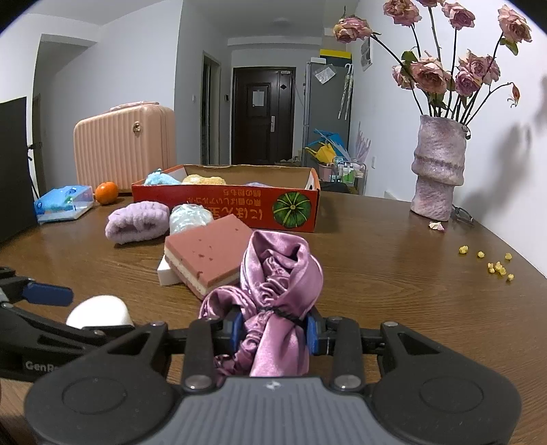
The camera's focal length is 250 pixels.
Prompt: The surface at x=275, y=86 is further than the surface at x=296, y=352 by how much (centimetres)?
Response: 395 centimeters

Prompt: The surface at x=116, y=85 is how far from the camera (centimetres)?
Response: 223 centimeters

Prompt: which is nearer, the surface at x=167, y=207 or the surface at x=327, y=69
Response: The surface at x=167, y=207

